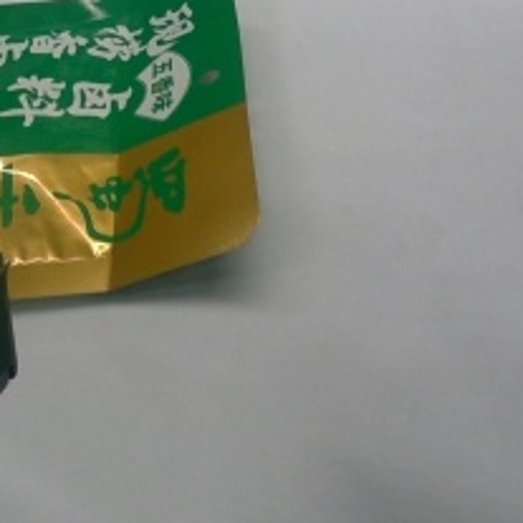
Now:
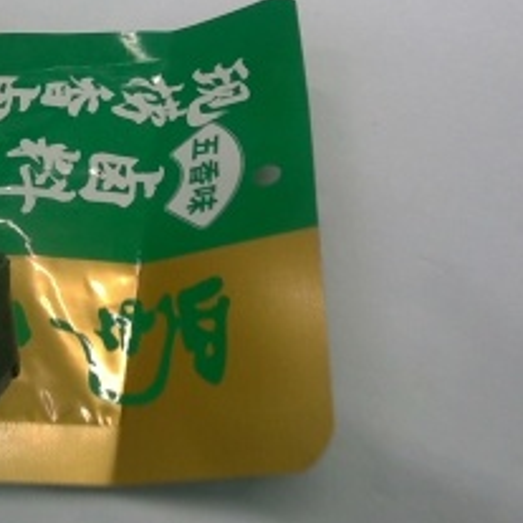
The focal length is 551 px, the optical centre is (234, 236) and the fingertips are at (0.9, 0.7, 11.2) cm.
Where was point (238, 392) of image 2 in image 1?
[195, 212]
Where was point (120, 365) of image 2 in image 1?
[108, 219]
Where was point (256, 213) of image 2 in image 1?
[202, 102]
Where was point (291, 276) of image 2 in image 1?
[228, 135]
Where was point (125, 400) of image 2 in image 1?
[114, 240]
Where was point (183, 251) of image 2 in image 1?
[149, 137]
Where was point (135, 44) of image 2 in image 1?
[100, 5]
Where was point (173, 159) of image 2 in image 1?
[138, 80]
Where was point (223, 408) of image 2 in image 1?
[185, 224]
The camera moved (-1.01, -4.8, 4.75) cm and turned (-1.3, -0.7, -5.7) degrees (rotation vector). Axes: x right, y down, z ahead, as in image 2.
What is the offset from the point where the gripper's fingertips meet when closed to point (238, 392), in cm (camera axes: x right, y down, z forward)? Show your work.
In image 1: (195, 212)
Lens distortion: small
Without the rotation = (195, 212) rotated by (1.3, 0.7, 5.7) degrees = (205, 196)
Shift in y = 196 - 392 = -196 px
Pixels from centre = 196 - 236 = -40 px
Depth = (focal length * move down - pixels from centre * move ahead) / shift = (551 * (-4.8) - (-40) * 4.75) / (-196) = (-2644.8 - (-190)) / (-196) = -2454.8 / (-196) = 12.5 cm
Right of the camera = (x - centre x) * depth / focal length = (238 - 234) * 12.5 / 551 = 0.1 cm
Down from the camera = (y - centre y) * depth / focal length = (392 - 236) * 12.5 / 551 = 3.5 cm
Offset = (right, down, depth) - fingertips = (0.1, 3.5, 12.5) - (0.9, 0.7, 11.2) = (-0.8, 2.8, 1.3) cm
Between the fingers? no
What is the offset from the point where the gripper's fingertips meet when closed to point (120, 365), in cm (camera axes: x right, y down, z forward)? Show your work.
In image 1: (108, 219)
Lens distortion: small
Without the rotation = (108, 219) rotated by (1.3, 0.7, 5.7) degrees = (118, 194)
Shift in y = 194 - 365 = -171 px
Pixels from centre = 194 - 236 = -42 px
Depth = (focal length * move down - pixels from centre * move ahead) / shift = (551 * (-4.8) - (-42) * 4.75) / (-171) = (-2644.8 - (-199.5)) / (-171) = -2445.3 / (-171) = 14.3 cm
Right of the camera = (x - centre x) * depth / focal length = (120 - 234) * 14.3 / 551 = -3.0 cm
Down from the camera = (y - centre y) * depth / focal length = (365 - 236) * 14.3 / 551 = 3.3 cm
Offset = (right, down, depth) - fingertips = (-3.0, 3.3, 14.3) - (0.9, 0.7, 11.2) = (-3.9, 2.6, 3.1) cm
Between the fingers? no
